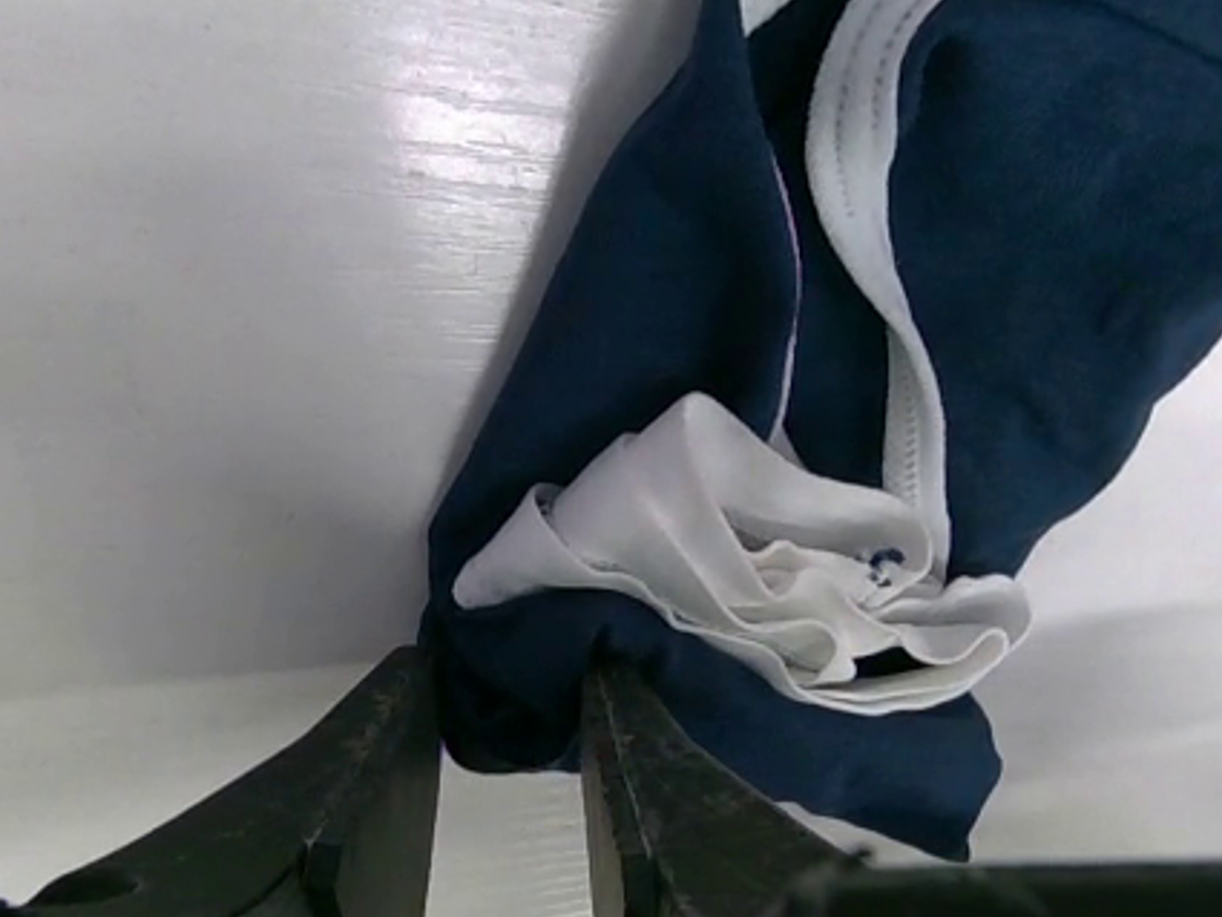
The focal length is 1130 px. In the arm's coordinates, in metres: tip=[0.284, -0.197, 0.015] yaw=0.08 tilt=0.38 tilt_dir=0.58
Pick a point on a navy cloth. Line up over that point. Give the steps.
Navy cloth: at (1197, 56)
Going straight down, the gripper lands at: (507, 667)
Gap right in the picture ≈ 0.078 m
Gap up in the picture ≈ 0.071 m
Picture right, in the arm's axes = (cos(yaw), sin(yaw)) = (cos(0.08), sin(0.08)) = (0.997, 0.080)
Picture up, in the arm's axes = (-sin(yaw), cos(yaw)) = (-0.080, 0.997)
Move = gap right × picture right + gap up × picture up = 0.078 × (0.997, 0.080) + 0.071 × (-0.080, 0.997) = (0.072, 0.077) m
Goal = tip + move = (0.284, -0.197) + (0.072, 0.077) = (0.356, -0.120) m
Distance to move = √(0.072² + 0.077²) = 0.105 m
Lined up before the move (within 0.02 m)? 0.105 ≥ 0.02, so no
